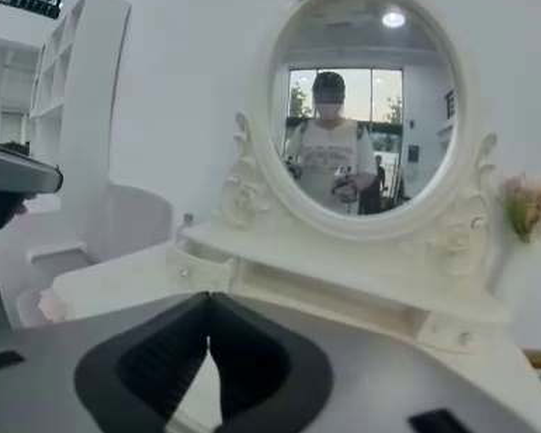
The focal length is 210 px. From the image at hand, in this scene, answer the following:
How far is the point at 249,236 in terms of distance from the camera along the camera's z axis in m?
0.56

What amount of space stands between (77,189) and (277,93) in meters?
0.95

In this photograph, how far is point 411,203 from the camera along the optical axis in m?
0.46

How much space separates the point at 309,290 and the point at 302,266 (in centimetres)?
12.2

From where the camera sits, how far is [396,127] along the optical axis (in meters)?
0.48

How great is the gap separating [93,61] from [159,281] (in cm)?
104.6

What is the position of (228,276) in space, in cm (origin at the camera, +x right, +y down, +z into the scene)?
(-8.0, 12.0, 41.4)

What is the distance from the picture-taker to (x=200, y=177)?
65.8cm

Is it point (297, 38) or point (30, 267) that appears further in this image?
point (30, 267)

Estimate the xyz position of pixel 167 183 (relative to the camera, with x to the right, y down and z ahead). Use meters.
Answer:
(-0.374, -0.118, 0.709)

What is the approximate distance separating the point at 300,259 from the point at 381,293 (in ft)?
0.57

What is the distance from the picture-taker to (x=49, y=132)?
797mm

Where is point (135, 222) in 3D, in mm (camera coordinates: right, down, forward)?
(-524, 37, 724)

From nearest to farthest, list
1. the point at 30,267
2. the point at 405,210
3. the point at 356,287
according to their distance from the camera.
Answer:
the point at 356,287, the point at 405,210, the point at 30,267

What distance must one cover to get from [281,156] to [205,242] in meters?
0.28

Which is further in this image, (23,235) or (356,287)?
(23,235)

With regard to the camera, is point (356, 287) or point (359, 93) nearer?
point (356, 287)

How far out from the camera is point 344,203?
0.53m

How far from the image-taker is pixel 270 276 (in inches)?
21.89

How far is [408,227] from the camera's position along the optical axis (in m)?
0.44

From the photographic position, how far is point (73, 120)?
60.8 cm

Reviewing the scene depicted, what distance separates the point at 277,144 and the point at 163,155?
0.45m

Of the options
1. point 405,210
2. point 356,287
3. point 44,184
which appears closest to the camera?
point 44,184
